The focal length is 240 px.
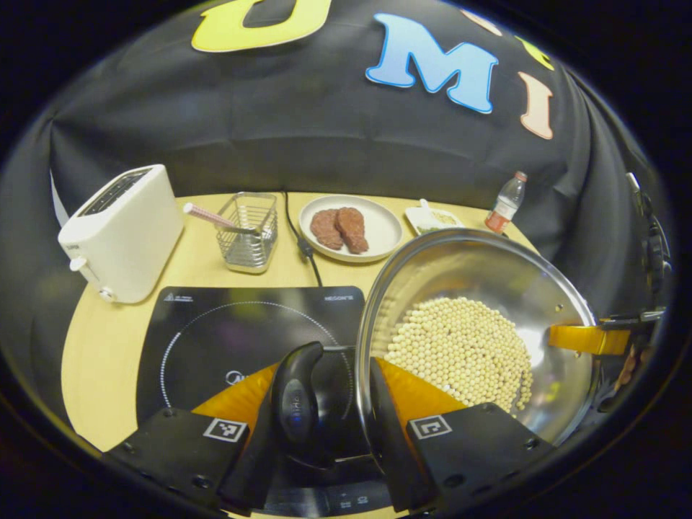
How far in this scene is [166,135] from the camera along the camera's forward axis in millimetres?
318

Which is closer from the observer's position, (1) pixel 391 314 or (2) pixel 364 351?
(2) pixel 364 351

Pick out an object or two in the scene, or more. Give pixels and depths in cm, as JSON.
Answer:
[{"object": "pot", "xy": [483, 339], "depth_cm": 19.5}]

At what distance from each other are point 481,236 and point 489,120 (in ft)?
1.754

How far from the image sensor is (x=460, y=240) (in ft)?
0.654

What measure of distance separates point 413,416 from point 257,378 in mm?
87

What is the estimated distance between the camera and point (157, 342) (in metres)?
0.183

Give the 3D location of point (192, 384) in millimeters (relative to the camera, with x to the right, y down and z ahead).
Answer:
(-152, 145, 161)

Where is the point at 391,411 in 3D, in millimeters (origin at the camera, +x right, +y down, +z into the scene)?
(21, 73, 77)

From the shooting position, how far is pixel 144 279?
0.766ft

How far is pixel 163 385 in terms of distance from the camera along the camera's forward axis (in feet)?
0.483

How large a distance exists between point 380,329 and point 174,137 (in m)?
0.567

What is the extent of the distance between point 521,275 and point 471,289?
0.221 feet

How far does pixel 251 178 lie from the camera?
47.8cm

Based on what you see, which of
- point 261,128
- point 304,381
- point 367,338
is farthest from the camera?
point 261,128

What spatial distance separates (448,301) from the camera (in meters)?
0.225

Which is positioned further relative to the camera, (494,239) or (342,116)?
(342,116)

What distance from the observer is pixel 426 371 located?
17.0cm
